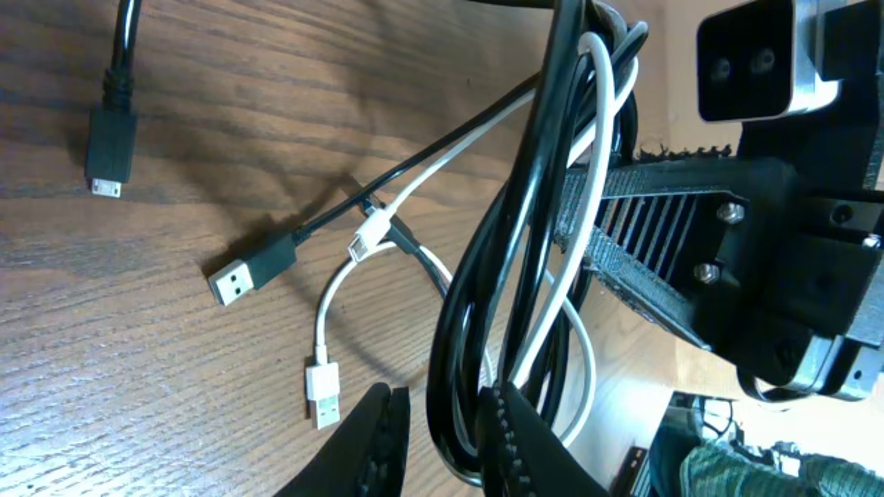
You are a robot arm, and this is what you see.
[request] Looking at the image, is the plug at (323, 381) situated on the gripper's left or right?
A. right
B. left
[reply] B. left
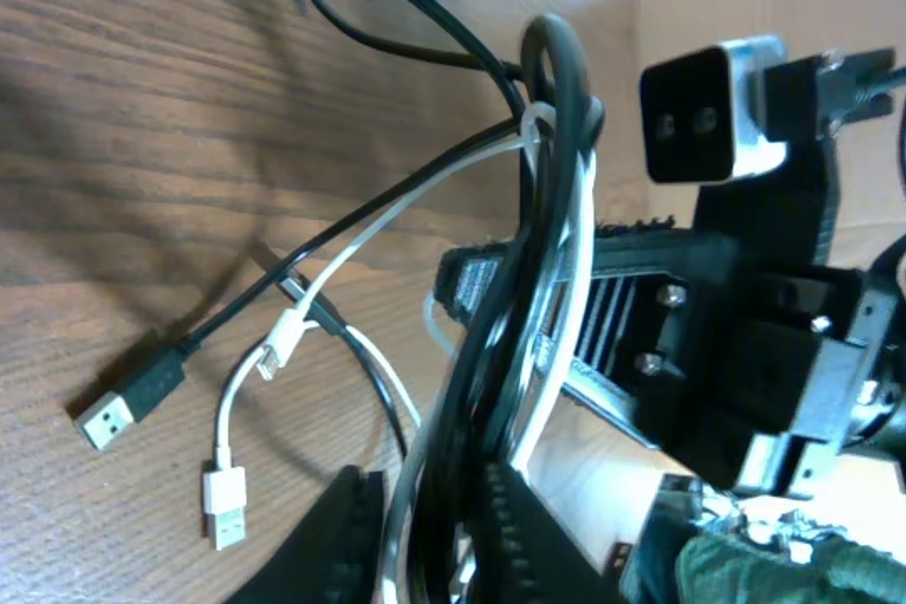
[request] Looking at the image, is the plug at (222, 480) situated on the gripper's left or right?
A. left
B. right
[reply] A. left
